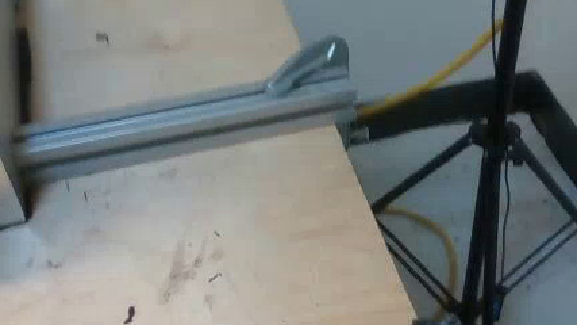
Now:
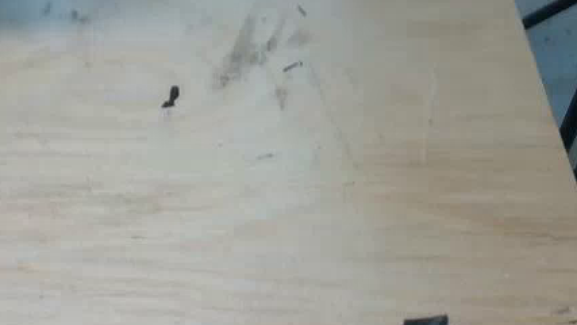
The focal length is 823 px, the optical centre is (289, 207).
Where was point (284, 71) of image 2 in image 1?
[209, 281]
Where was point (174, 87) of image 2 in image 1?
[131, 307]
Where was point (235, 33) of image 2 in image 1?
[171, 258]
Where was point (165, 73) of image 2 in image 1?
[123, 297]
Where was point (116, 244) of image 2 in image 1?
out of view
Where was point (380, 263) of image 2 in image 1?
out of view
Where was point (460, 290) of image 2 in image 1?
out of view
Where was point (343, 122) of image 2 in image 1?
[257, 313]
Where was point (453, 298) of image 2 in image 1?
out of view
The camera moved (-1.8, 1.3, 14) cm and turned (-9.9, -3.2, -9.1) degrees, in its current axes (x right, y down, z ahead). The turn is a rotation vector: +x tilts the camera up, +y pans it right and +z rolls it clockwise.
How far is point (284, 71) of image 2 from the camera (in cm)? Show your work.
In image 1: (209, 281)
Lens distortion: small
Corrected for the turn = (209, 281) rotated by (9.9, 3.2, 9.1) degrees = (256, 129)
Disparity in y = 129 - 71 = 58 px
Pixels from centre = 129 - 207 = -78 px
Depth = (focal length · move down - pixels from centre · move ahead) / disparity = (823 · 1.3 - (-78) · 14) / 58 = (1069.9 - (-1092)) / 58 = 2161.9 / 58 = 37.3 cm
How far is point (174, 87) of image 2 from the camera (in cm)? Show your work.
In image 1: (131, 307)
Lens distortion: small
Corrected for the turn = (131, 307) rotated by (9.9, 3.2, 9.1) degrees = (176, 142)
Disparity in y = 142 - 87 = 55 px
Pixels from centre = 142 - 207 = -65 px
Depth = (focal length · move down - pixels from centre · move ahead) / disparity = (823 · 1.3 - (-65) · 14) / 55 = (1069.9 - (-910)) / 55 = 1979.9 / 55 = 36.0 cm
